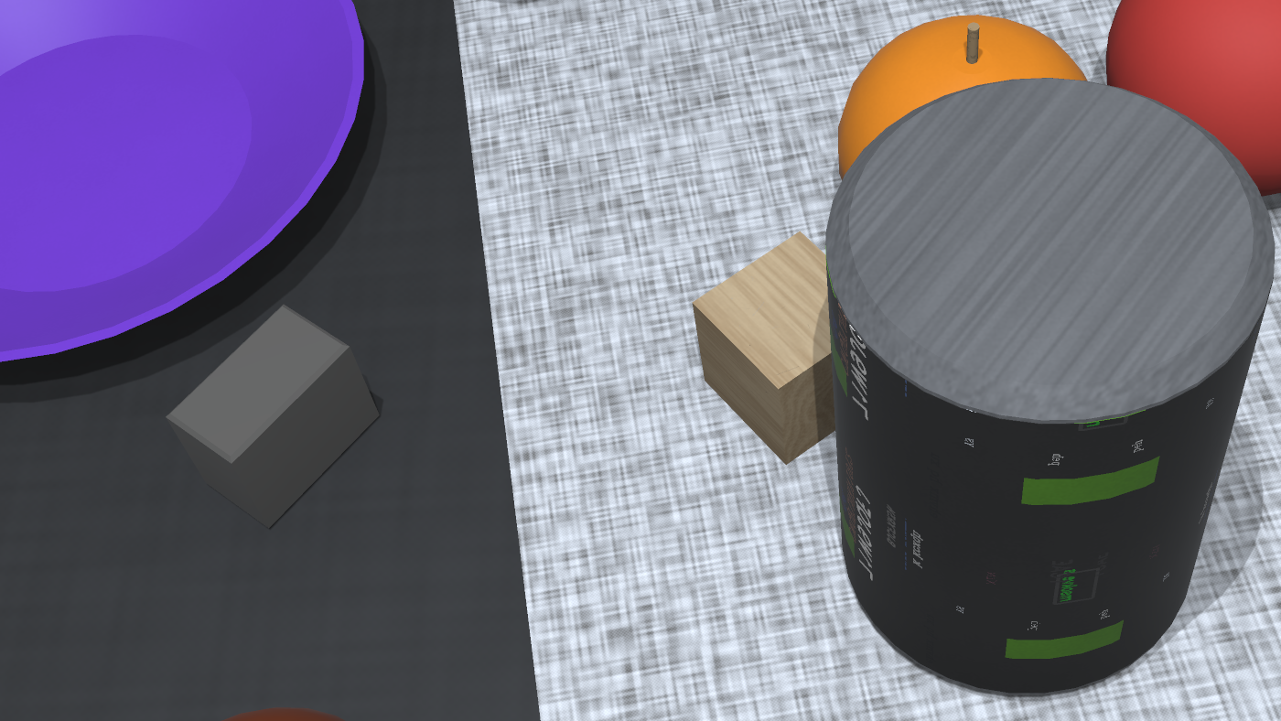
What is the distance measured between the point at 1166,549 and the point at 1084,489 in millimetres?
40

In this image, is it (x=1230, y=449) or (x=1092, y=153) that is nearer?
(x=1092, y=153)

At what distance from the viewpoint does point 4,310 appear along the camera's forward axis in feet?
1.47

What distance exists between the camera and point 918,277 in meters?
0.29

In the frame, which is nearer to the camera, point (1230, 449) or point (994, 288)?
point (994, 288)

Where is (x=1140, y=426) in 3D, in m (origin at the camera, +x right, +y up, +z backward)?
(0.080, -0.011, -0.283)

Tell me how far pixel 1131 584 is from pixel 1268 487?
7.4 centimetres

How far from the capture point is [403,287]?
1.473 ft

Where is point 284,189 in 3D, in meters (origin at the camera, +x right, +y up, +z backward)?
(-0.090, 0.043, -0.450)

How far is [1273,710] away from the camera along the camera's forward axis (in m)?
0.36

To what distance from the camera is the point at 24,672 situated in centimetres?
39.8

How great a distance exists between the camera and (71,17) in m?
0.51

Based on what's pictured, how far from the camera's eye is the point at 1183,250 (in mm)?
290

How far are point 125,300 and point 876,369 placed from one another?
22.1 centimetres

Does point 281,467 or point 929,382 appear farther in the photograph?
point 281,467

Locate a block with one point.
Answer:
[773, 346]

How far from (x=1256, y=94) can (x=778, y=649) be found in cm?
16.0

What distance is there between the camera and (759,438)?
41.0 centimetres
